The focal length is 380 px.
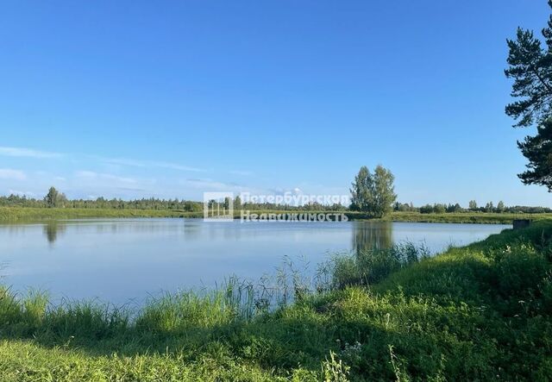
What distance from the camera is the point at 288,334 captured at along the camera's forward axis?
4.48 metres

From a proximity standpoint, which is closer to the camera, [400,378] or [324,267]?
[400,378]

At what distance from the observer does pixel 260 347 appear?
158 inches

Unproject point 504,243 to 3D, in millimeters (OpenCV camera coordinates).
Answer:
(6748, 1550, 11094)

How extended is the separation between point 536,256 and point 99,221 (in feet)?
177

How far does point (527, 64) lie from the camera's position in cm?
1511

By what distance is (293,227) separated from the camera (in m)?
42.2

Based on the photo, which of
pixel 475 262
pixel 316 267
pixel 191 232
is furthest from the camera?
pixel 191 232

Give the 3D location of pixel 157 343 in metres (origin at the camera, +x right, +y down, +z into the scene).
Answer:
(-1.46, 1.88, 4.64)

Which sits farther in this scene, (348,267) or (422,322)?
(348,267)

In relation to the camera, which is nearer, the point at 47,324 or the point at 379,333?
the point at 379,333

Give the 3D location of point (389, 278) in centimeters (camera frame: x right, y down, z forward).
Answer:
(246, 191, 816)

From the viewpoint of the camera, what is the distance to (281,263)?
14898 millimetres

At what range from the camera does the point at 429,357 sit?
12.4 feet

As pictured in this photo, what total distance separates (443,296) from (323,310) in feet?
5.97

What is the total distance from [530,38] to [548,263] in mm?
13034

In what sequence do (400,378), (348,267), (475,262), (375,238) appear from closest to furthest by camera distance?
(400,378) < (475,262) < (348,267) < (375,238)

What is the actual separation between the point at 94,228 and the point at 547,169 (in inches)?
1354

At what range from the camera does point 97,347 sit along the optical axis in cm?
444

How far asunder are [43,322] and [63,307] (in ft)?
5.35

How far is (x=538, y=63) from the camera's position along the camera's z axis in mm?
14648

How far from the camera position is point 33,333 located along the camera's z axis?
202 inches

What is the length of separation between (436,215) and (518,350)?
209 ft
